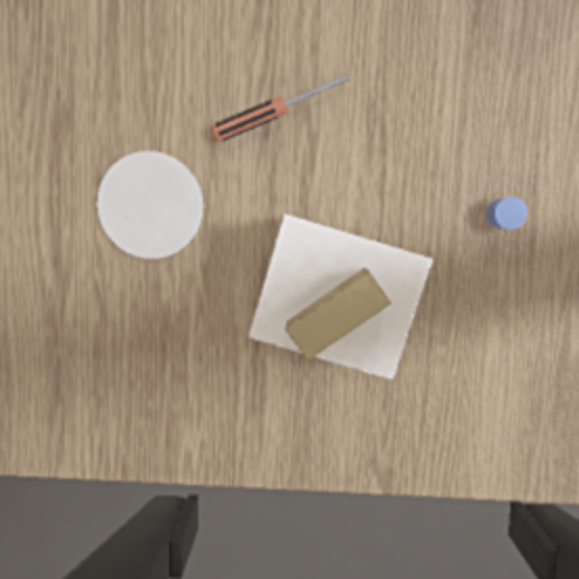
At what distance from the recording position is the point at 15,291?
0.506m

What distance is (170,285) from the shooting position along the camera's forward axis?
499 mm

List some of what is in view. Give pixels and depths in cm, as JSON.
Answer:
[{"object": "coaster", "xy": [149, 203], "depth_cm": 48.8}, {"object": "screwdriver", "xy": [264, 113], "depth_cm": 46.4}, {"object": "block", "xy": [337, 314], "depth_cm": 36.7}, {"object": "box", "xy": [322, 270], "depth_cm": 40.0}, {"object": "cap", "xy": [506, 214], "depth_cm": 45.5}]

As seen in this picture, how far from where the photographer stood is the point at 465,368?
495 millimetres

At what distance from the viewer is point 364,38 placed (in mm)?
469

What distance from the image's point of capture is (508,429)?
1.637ft

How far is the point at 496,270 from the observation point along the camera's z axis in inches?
19.07

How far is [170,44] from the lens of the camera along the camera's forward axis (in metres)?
0.477
